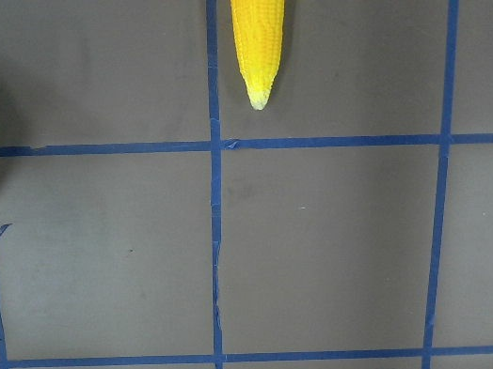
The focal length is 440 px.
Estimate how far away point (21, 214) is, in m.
0.460
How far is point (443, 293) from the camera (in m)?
0.482
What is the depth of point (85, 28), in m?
0.424
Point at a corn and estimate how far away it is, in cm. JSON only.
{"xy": [256, 18], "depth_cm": 38.3}
